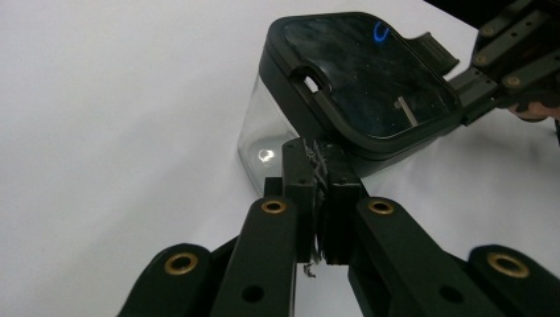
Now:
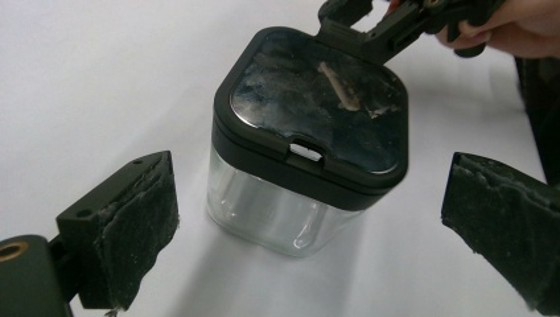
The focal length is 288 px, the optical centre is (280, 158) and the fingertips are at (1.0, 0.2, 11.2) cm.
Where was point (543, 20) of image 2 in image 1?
out of view
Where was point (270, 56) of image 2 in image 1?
[347, 24]
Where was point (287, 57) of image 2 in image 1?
[360, 32]
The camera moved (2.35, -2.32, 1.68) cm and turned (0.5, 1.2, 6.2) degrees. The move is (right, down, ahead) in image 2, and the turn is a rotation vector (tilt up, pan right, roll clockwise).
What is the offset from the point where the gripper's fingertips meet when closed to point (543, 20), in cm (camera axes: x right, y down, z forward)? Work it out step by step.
Match in image 1: out of view, so can't triangulate
Depth ~ 18.7 cm
Right of the camera ~ 17.2 cm
Down from the camera ~ -9.1 cm
Offset = (right, down, depth) - fingertips = (17.2, -9.1, 18.7) - (1.0, 0.2, 11.2) = (16.2, -9.3, 7.5) cm
Between the fingers? no
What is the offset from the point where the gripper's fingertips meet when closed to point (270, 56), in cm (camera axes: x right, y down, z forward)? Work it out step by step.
Match in image 1: (347, 24)
Lens distortion: small
Without the rotation = (347, 24) rotated by (-0.5, -1.2, -6.2) degrees = (326, 22)
Disparity in x = 326 - 270 = 56 px
Pixels from centre = 326 - 280 = 46 px
Depth = (focal length * move right - pixels from centre * move ahead) / disparity = (288 * 2.35 - 46 * 1.68) / 56 = (676.8 - 77.28) / 56 = 599.52 / 56 = 10.7 cm
Right of the camera = (x - centre x) * depth / focal length = (270 - 280) * 10.7 / 288 = -0.4 cm
Down from the camera = (y - centre y) * depth / focal length = (56 - 158) * 10.7 / 288 = -3.8 cm
Offset = (right, down, depth) - fingertips = (-0.4, -3.8, 10.7) - (1.0, 0.2, 11.2) = (-1.4, -4.0, -0.5) cm
Between the fingers? no
